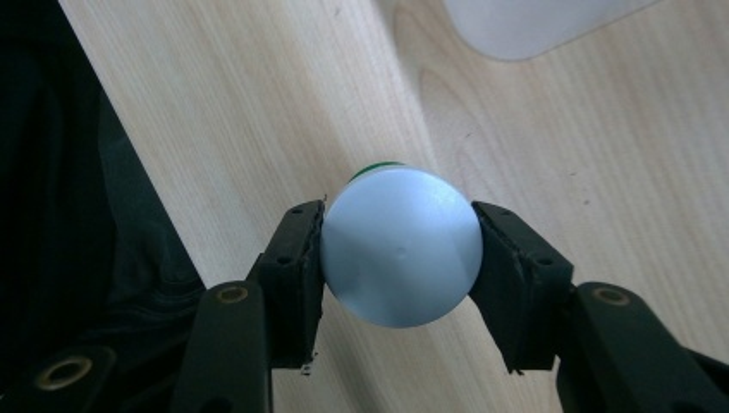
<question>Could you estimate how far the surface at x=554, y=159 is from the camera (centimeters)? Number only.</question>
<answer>16.6</answer>
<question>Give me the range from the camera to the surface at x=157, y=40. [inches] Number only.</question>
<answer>6.5</answer>
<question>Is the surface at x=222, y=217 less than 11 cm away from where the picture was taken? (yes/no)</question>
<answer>no</answer>
